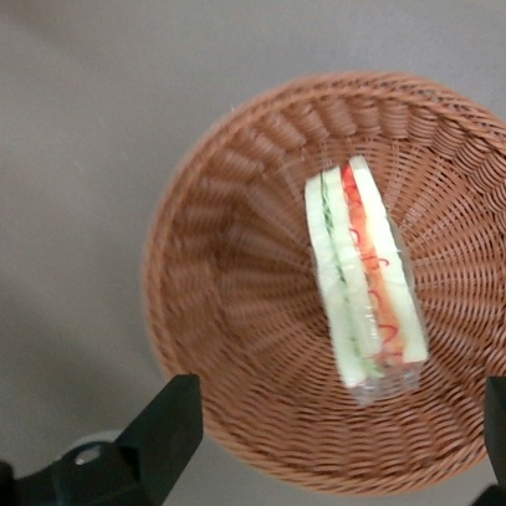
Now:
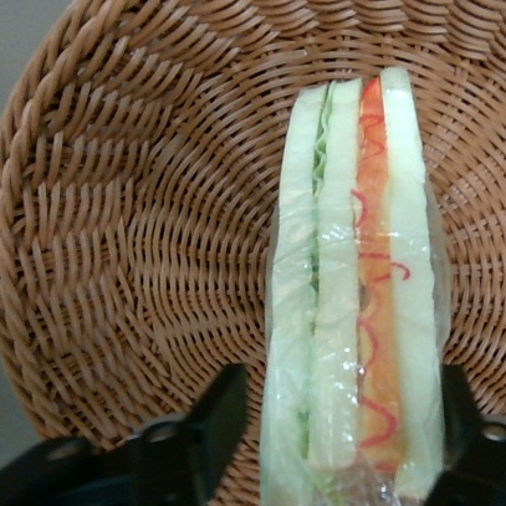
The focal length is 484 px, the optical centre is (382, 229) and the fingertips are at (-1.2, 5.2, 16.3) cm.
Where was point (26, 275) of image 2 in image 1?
[171, 323]
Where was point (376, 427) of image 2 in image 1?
[389, 333]
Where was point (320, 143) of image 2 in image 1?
[326, 208]
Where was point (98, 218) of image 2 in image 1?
[201, 284]
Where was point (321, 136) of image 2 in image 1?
[325, 204]
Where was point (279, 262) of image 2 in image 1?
[321, 273]
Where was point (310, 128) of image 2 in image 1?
[318, 201]
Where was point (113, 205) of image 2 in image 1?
[208, 275]
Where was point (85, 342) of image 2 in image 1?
[206, 361]
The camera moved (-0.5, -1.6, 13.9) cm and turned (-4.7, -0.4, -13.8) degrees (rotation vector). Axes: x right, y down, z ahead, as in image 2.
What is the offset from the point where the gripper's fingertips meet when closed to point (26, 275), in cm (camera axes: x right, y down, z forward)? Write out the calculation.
In image 1: (171, 323)
Lens distortion: small
Corrected for the turn = (171, 323) rotated by (4.7, 0.4, 13.8) degrees = (165, 231)
Parallax in x = 165 - 26 = 139 px
Pixels from centre = 165 - 382 = -217 px
Depth = (focal length * move right - pixels from centre * move ahead) / parallax = (484 * (-0.5) - (-217) * 13.9) / 139 = (-242 - (-3016.3)) / 139 = 2774.3 / 139 = 20.0 cm
Right of the camera ≈ -14.9 cm
Down from the camera ≈ 1.9 cm
From the fingertips = (right, down, depth) - fingertips = (-14.9, 1.9, 20.0) - (-1.2, 5.2, 16.3) = (-13.7, -3.3, 3.7) cm
Between the fingers? no
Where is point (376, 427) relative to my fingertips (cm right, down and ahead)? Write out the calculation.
In image 1: (389, 333)
Lens distortion: small
Corrected for the turn = (389, 333) rotated by (4.7, 0.4, 13.8) degrees = (372, 292)
Parallax in y = 292 - 427 = -135 px
Pixels from centre = 292 - 229 = 63 px
Depth = (focal length * move down - pixels from centre * move ahead) / parallax = (484 * (-1.6) - 63 * 13.9) / (-135) = (-774.4 - 875.7) / (-135) = -1650.1 / (-135) = 12.2 cm
Right of the camera = (x - centre x) * depth / focal length = (376 - 382) * 12.2 / 484 = -0.2 cm
Down from the camera = (y - centre y) * depth / focal length = (427 - 229) * 12.2 / 484 = 5.0 cm
From the fingertips = (right, down, depth) - fingertips = (-0.2, 5.0, 12.2) - (-1.2, 5.2, 16.3) = (1.0, -0.2, -4.1) cm
Between the fingers? maybe
